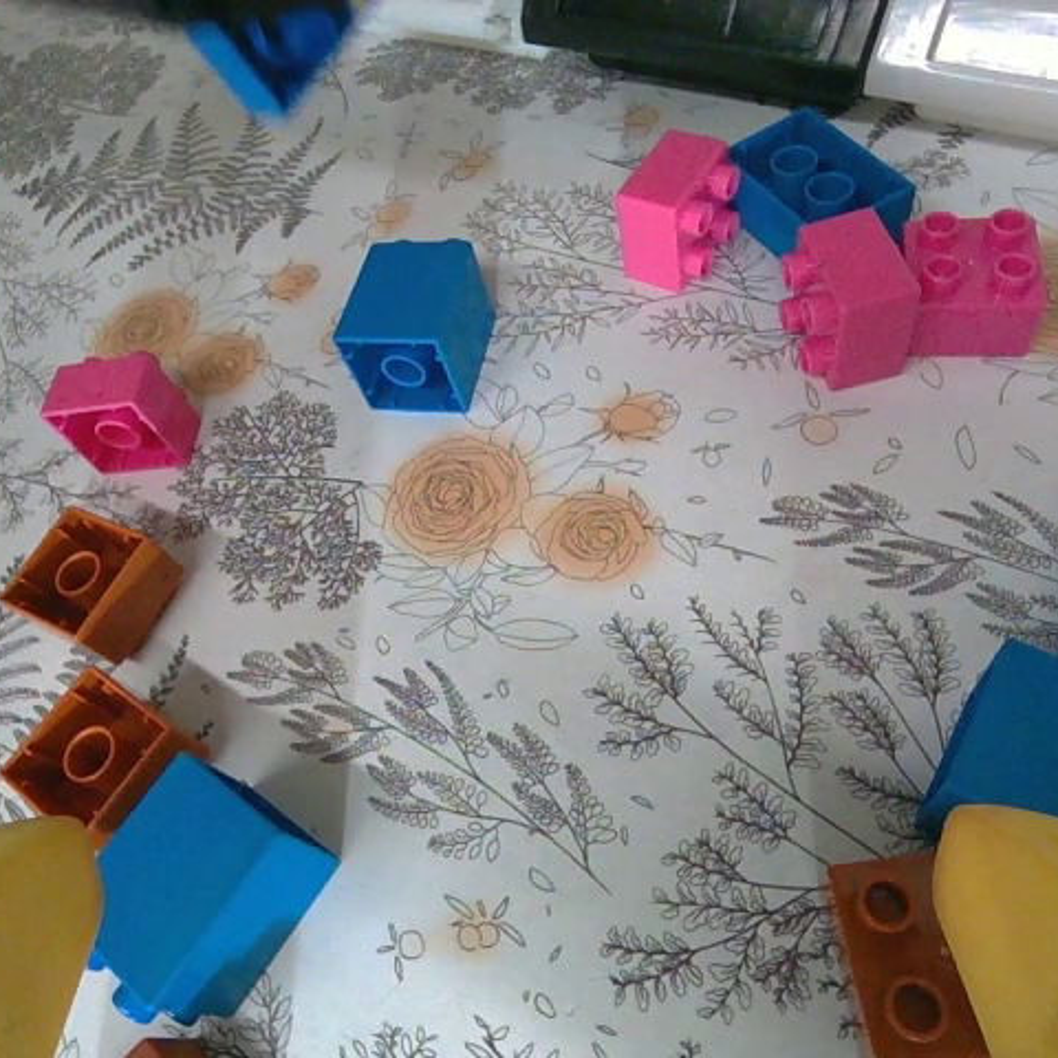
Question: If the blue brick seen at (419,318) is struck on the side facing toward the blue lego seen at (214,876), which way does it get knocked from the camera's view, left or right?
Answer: right

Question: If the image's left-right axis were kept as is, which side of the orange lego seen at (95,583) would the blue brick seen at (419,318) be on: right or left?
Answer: right

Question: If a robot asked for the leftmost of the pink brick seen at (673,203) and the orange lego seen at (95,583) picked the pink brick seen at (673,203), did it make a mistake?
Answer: yes

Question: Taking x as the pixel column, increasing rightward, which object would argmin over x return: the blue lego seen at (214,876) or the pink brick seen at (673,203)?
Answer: the blue lego

